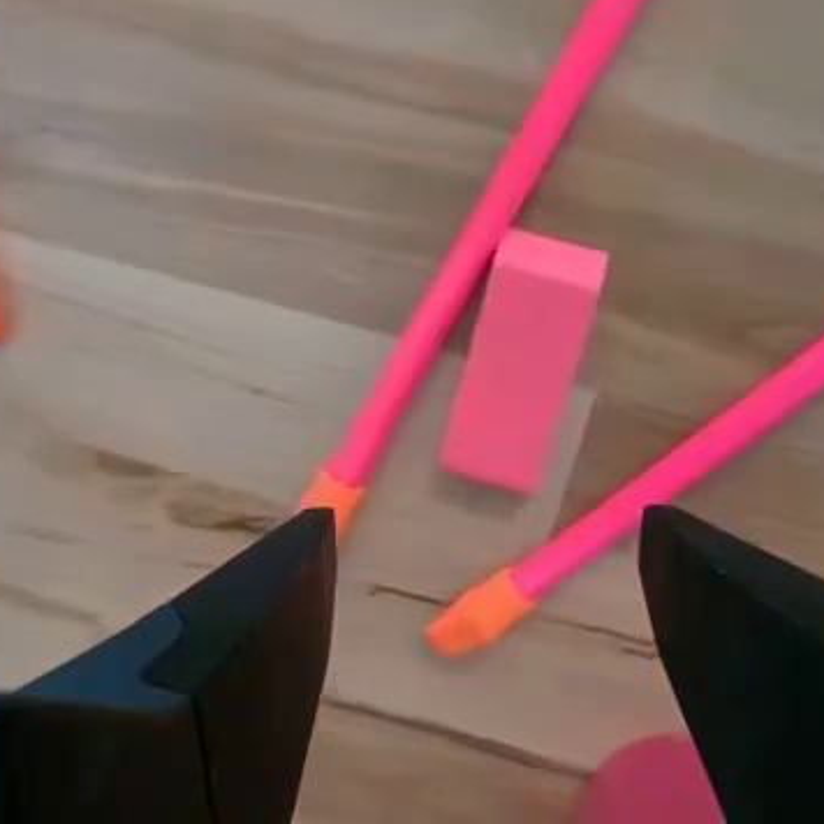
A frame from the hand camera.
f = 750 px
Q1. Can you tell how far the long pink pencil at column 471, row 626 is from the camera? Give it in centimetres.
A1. 16 centimetres

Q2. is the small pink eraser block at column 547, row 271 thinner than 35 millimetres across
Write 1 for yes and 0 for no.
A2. 1

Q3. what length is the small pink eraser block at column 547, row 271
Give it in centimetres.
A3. 5 centimetres

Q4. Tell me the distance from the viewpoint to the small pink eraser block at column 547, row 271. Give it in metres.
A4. 0.14 metres

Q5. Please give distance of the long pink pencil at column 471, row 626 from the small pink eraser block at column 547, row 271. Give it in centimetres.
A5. 8 centimetres

